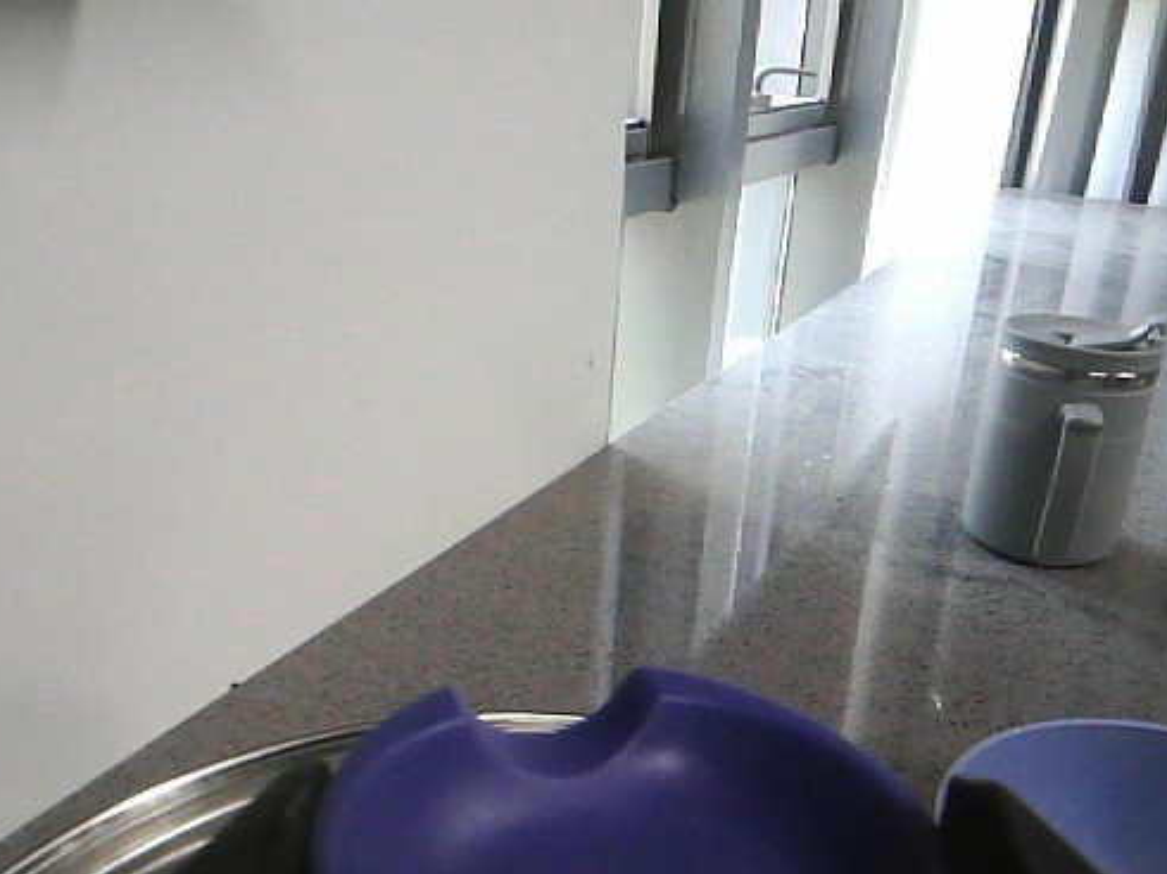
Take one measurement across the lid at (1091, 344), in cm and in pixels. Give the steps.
Actual size ≈ 8.3 cm
Edge pixels: (1004, 342), (1160, 346)
Size in pixels = √((1160 - 1004)² + (346 - 342)²) = 156 px
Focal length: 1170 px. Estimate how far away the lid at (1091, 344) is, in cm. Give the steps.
Distance = focal length · actual size / size in pixels = 1170 · 8.3 / 156 = 62.2 cm
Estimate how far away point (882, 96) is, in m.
2.206
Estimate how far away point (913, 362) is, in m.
1.025
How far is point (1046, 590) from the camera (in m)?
0.627
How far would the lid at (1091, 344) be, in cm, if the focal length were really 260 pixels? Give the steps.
Distance = focal length · actual size / size in pixels = 260 · 8.3 / 156 = 13.8 cm
